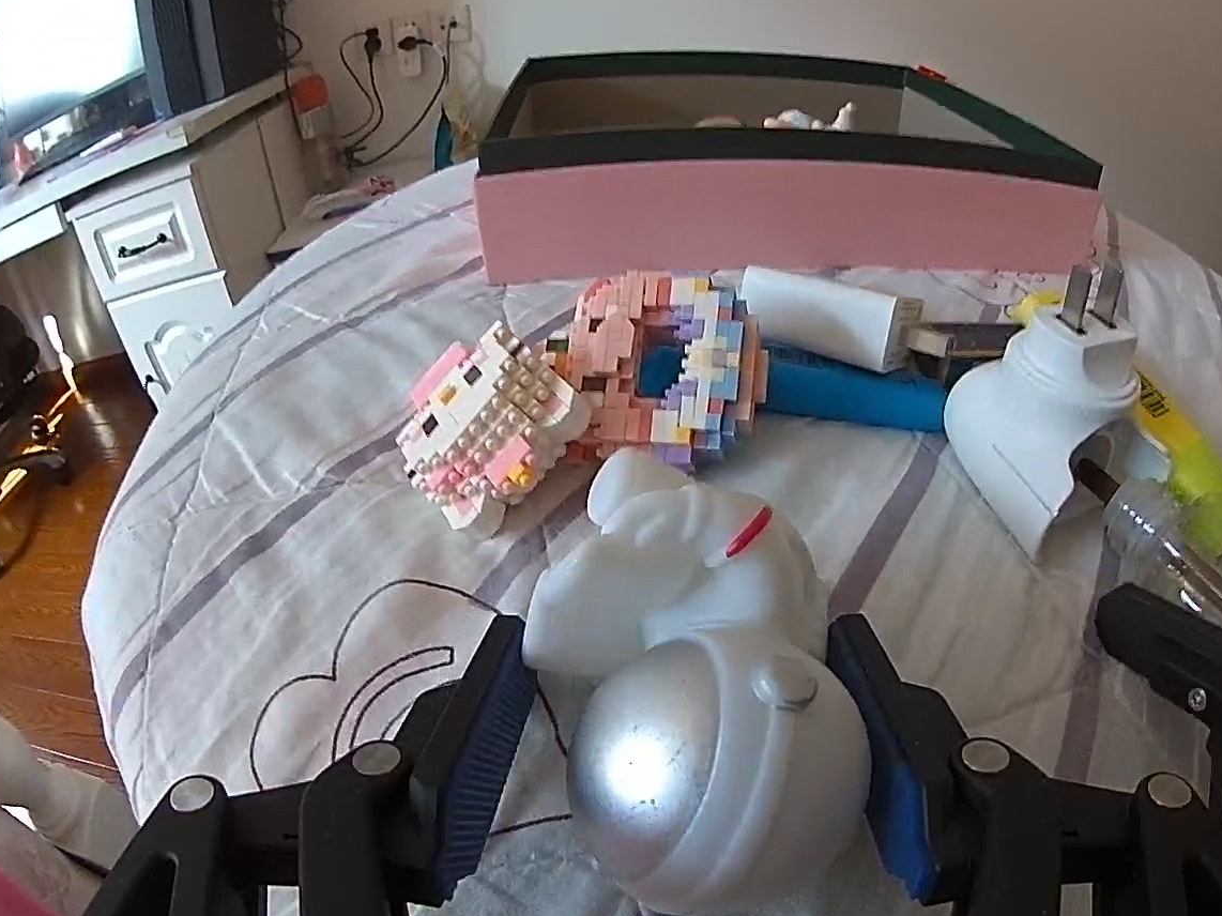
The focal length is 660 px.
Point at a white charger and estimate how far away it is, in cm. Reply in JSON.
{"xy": [828, 313], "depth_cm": 18.6}
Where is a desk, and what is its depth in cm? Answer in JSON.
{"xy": [154, 227], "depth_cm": 77.1}
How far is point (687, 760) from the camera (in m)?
0.07
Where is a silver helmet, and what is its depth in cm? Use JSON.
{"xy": [721, 783], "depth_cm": 6.6}
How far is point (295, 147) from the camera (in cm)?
106.4
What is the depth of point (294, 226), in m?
1.06
